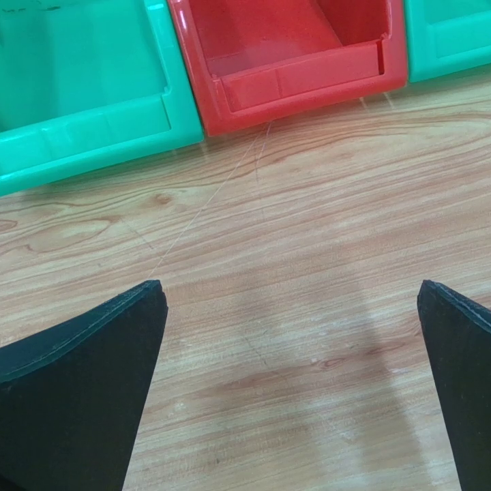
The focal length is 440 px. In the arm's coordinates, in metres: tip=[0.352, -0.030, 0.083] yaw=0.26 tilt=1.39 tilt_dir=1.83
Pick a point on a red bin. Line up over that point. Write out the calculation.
Red bin: at (276, 38)
Going straight down, the gripper lands at: (293, 350)
Gap right in the image ≈ -0.012 m
Gap up in the image ≈ 0.216 m
Image right, in the arm's axes = (cos(yaw), sin(yaw)) = (cos(0.26), sin(0.26)) = (0.966, 0.257)
Image up, in the arm's axes = (-sin(yaw), cos(yaw)) = (-0.257, 0.966)
Move = gap right · image right + gap up · image up = -0.012 · (0.966, 0.257) + 0.216 · (-0.257, 0.966) = (-0.067, 0.206) m
Target = tip + move = (0.352, -0.030) + (-0.067, 0.206) = (0.285, 0.176) m
Length of the move = √((-0.067)² + 0.206²) = 0.217 m
Lined up before the move (within 0.02 m)? 0.217 ≥ 0.02, so no
